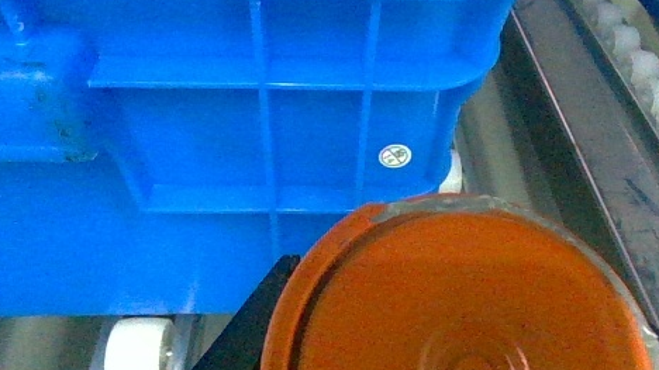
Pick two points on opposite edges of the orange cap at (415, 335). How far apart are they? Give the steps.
Actual size: about 4.5 cm
Endpoints: (266, 335), (655, 335)
Size in pixels = 655 - 266 = 389 px
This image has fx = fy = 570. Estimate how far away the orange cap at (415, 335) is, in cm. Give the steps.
Depth = focal length * actual size / size in pixels = 570 * 4.5 / 389 = 6.6 cm
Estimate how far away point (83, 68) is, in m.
0.127
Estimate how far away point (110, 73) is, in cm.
13.0
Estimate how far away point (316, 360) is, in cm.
6.2
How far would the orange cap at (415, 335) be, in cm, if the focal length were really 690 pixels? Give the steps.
Depth = focal length * actual size / size in pixels = 690 * 4.5 / 389 = 8.0 cm
